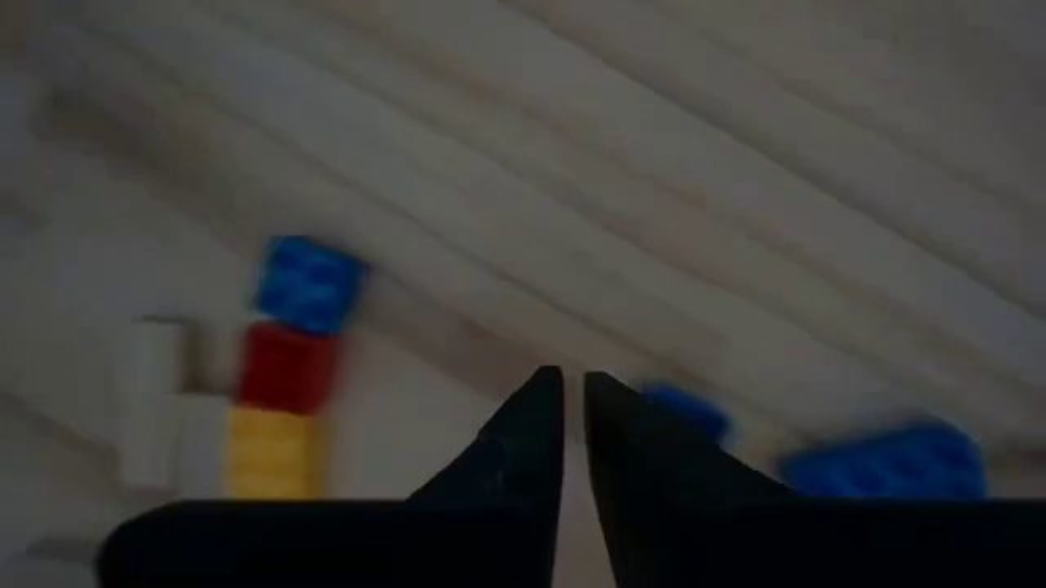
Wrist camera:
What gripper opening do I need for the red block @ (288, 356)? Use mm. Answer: 36 millimetres, roughly.
